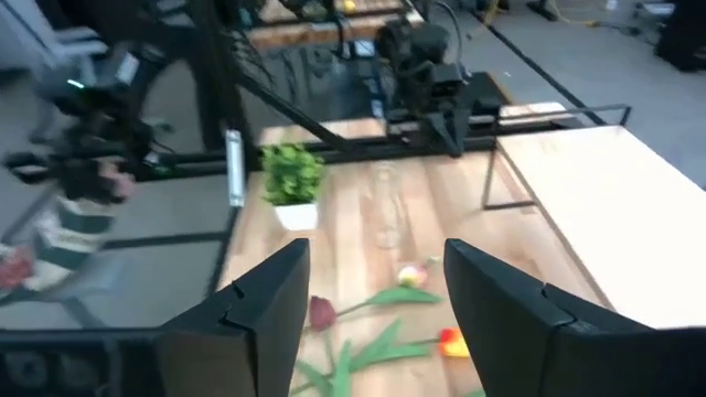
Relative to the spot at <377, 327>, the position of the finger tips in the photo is higher.
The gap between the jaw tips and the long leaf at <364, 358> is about 402 millimetres.
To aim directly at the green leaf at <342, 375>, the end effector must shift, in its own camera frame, down.
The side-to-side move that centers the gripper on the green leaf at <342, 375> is 21 millimetres left.
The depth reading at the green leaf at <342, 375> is 442 millimetres.
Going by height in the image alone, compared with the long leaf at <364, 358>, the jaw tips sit higher.
